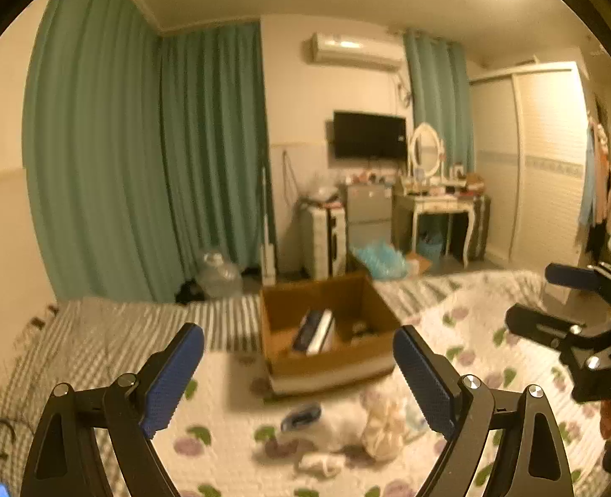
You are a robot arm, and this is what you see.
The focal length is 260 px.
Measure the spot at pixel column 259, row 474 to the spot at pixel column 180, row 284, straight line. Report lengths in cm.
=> 210 centimetres.
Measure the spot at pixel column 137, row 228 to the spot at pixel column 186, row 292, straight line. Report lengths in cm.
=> 73 centimetres.
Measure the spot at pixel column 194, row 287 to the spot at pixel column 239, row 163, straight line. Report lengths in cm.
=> 111 centimetres.
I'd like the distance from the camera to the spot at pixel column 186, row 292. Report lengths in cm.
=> 193 centimetres.
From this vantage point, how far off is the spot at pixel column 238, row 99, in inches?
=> 76 inches.
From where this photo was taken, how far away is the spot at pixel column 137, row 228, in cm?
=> 139 centimetres.
